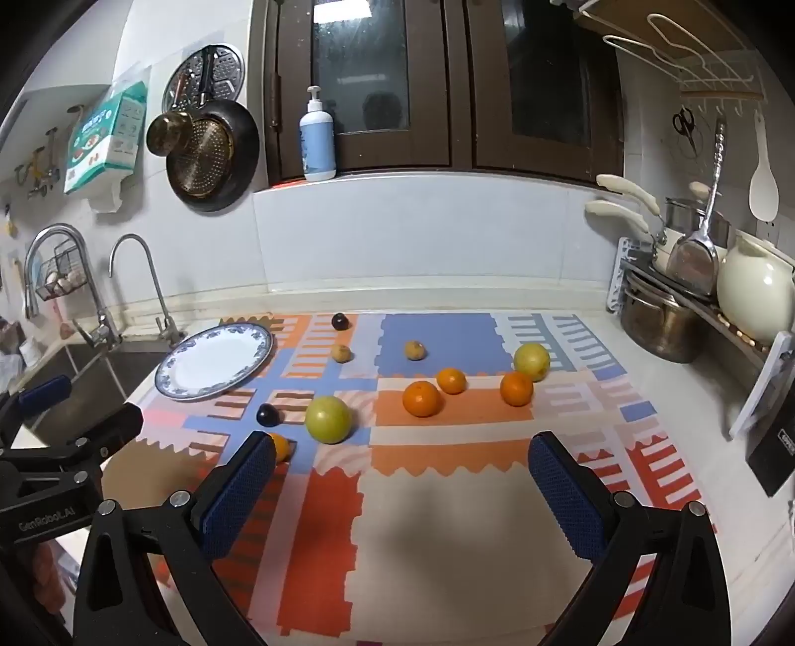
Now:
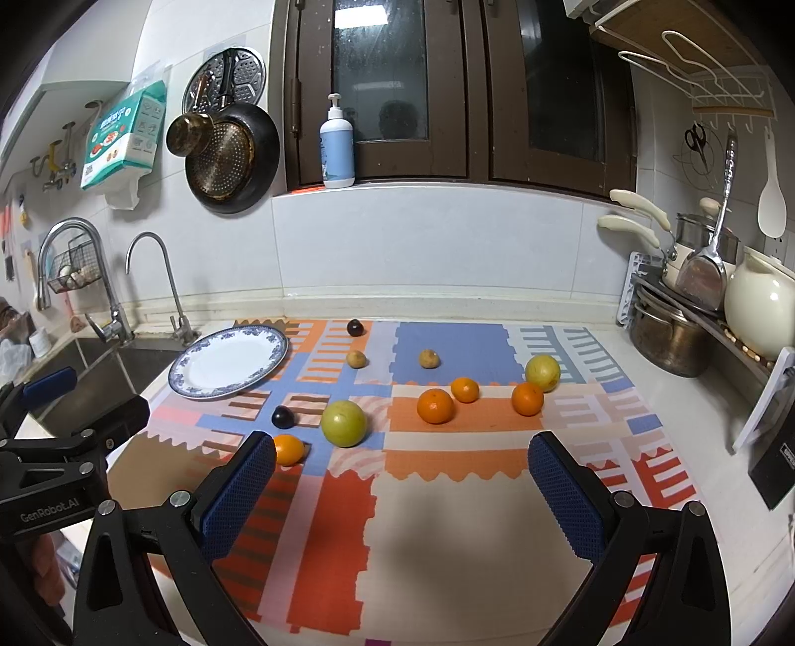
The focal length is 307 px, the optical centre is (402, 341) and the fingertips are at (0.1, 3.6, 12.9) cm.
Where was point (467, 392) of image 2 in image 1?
[454, 383]
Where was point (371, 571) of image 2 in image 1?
[361, 570]
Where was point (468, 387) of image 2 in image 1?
[454, 378]
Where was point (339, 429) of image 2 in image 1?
[322, 425]
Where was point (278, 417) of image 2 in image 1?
[263, 415]
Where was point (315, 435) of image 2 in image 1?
[300, 432]
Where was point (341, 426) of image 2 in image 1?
[324, 422]
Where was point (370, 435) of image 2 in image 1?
[355, 430]
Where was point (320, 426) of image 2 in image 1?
[305, 422]
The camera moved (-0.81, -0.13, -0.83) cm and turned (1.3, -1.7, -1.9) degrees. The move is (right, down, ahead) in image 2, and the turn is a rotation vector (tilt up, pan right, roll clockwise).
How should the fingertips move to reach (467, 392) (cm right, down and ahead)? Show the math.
Same point in image 1: (454, 383)
Lens distortion: small
With the camera's turn undone = (454, 383) rotated by (-1.3, 1.7, 1.9) degrees = (462, 392)
Shift in x = 462 - 467 = -5 px, too small to triangulate
Estimated depth ≈ 35.2 cm
Right of the camera ≈ 7.7 cm
Down from the camera ≈ 6.0 cm
From the fingertips = (right, down, depth) - fingertips = (7.7, 6.0, 35.2) - (0.1, 3.6, 12.9) = (7.6, 2.4, 22.3) cm
Between the fingers? no
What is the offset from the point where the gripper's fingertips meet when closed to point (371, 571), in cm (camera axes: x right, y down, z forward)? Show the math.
Same point in image 1: (361, 570)
Lens distortion: too large to triangulate
Estimated depth ≈ 18.6 cm
Right of the camera ≈ -2.3 cm
Down from the camera ≈ 17.6 cm
From the fingertips = (right, down, depth) - fingertips = (-2.3, 17.6, 18.6) - (0.1, 3.6, 12.9) = (-2.4, 14.0, 5.7) cm
Between the fingers? no
